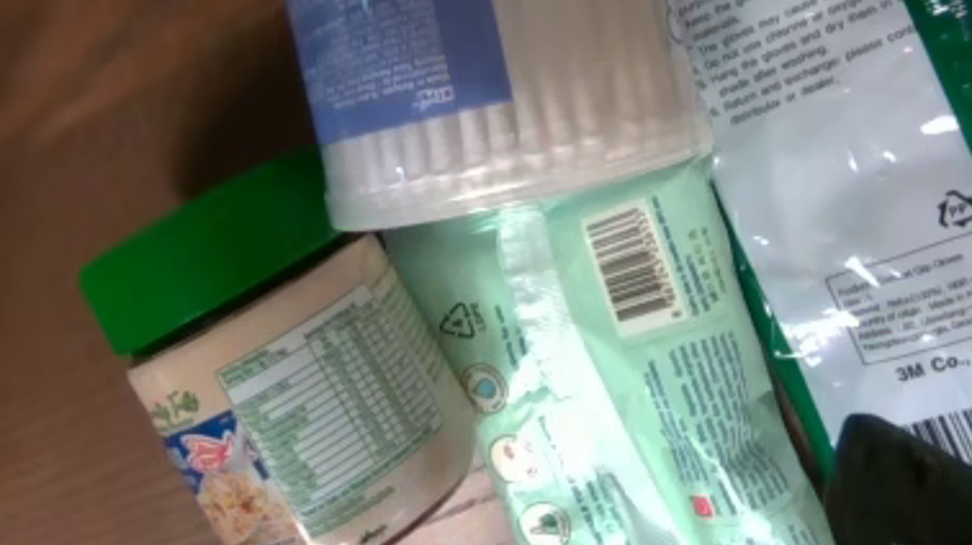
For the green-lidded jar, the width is 2.5 in.
